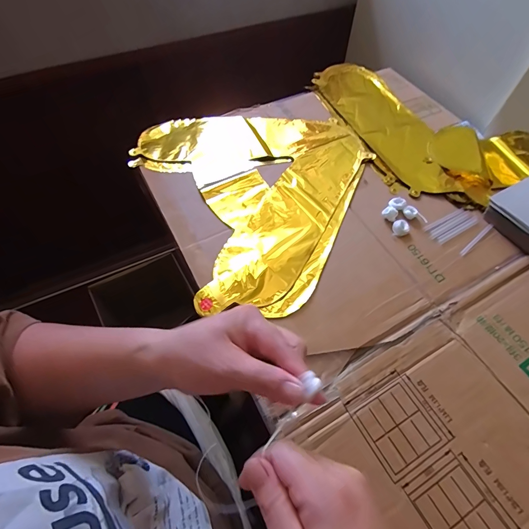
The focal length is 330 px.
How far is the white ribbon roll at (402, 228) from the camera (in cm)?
46.6
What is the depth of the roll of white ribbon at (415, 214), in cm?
47.5
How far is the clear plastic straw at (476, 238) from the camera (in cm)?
46.5
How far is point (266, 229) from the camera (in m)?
0.499
